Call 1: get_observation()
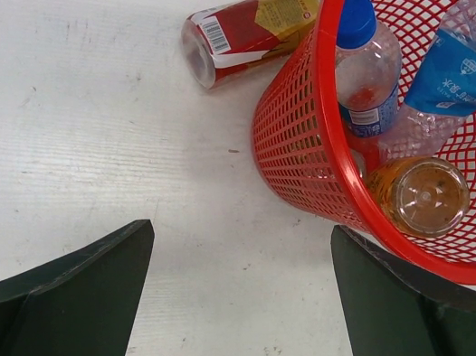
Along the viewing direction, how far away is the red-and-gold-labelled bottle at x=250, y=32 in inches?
The red-and-gold-labelled bottle at x=250, y=32 has a depth from the camera of 13.5 inches.
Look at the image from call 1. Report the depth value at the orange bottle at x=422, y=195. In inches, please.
From the lens, the orange bottle at x=422, y=195 is about 10.4 inches away.
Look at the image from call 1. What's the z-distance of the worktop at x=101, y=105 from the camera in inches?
The worktop at x=101, y=105 lies at roughly 14.1 inches from the camera.
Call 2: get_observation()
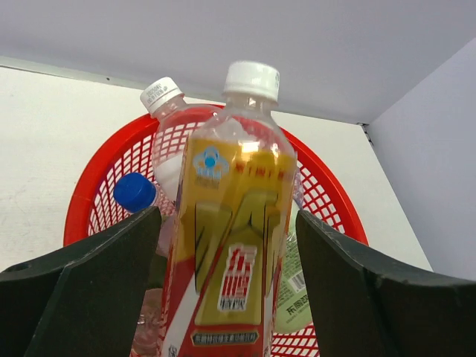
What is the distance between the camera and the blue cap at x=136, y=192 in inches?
The blue cap at x=136, y=192 appears at a camera distance of 8.7 inches.
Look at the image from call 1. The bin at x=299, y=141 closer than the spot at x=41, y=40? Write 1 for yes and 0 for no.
1
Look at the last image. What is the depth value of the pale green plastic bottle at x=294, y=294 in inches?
Relative to the camera, the pale green plastic bottle at x=294, y=294 sits at a depth of 8.9 inches.
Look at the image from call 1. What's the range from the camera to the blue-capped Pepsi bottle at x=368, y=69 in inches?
The blue-capped Pepsi bottle at x=368, y=69 has a depth from the camera of 10.1 inches.
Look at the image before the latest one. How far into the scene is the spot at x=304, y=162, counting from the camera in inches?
The spot at x=304, y=162 lies at roughly 10.2 inches from the camera.
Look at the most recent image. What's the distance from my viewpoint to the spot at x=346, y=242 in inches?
The spot at x=346, y=242 lies at roughly 3.9 inches from the camera.
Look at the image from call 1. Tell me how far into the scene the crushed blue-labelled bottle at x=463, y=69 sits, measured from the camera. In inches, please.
Looking through the camera, the crushed blue-labelled bottle at x=463, y=69 is about 11.0 inches away.
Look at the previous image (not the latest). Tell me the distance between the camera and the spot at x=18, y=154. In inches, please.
The distance between the lens and the spot at x=18, y=154 is 13.1 inches.
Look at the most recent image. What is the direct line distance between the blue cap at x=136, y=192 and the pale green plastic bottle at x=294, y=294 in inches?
The real-world distance between the blue cap at x=136, y=192 and the pale green plastic bottle at x=294, y=294 is approximately 5.7 inches.
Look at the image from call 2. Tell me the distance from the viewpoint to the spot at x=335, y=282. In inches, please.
Relative to the camera, the spot at x=335, y=282 sits at a depth of 3.5 inches.
